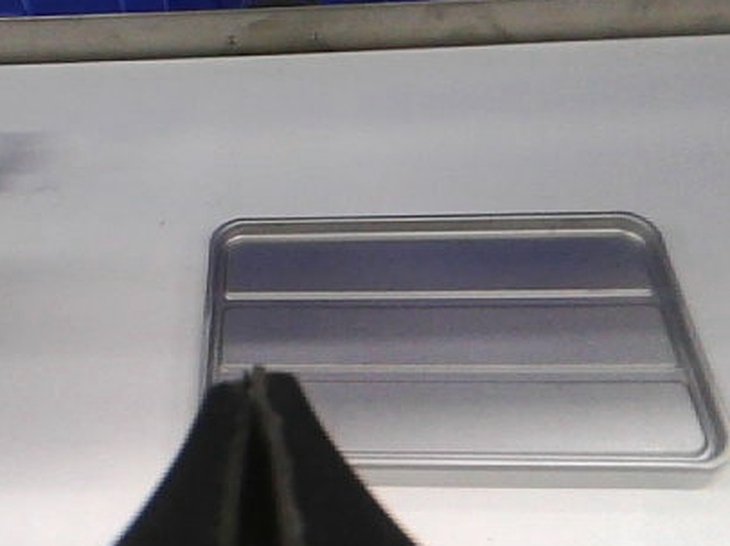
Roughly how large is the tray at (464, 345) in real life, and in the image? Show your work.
Real span ~ 23.0 cm
Edge pixels: (205, 347), (698, 347)
Apparent span = 698 - 205 = 493 px
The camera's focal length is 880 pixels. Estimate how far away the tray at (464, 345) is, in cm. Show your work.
Distance from the camera = focal length * real span / apparent span = 880 * 23.0 / 493 = 41.1 cm
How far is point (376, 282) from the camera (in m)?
0.458
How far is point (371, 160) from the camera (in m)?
0.522
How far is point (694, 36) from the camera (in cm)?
57.0
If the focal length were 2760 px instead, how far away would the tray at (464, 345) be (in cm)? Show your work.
Distance from the camera = focal length * real span / apparent span = 2760 * 23.0 / 493 = 128.8 cm
